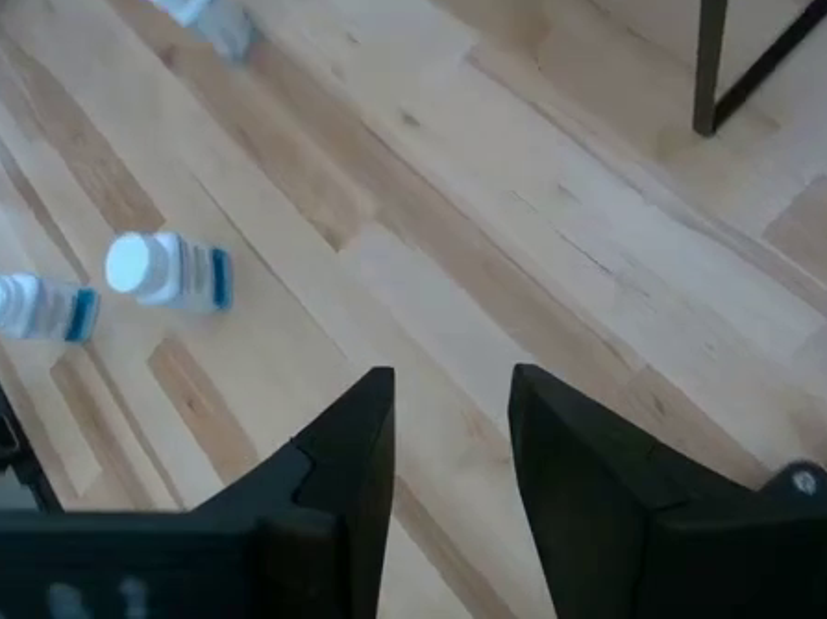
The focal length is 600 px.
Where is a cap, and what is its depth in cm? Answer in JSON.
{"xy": [137, 261], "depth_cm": 38.4}
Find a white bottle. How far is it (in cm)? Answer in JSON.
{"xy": [34, 307], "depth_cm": 45.9}
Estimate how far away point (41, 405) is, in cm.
52.2
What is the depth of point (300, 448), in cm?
7.2
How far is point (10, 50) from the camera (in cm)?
63.1
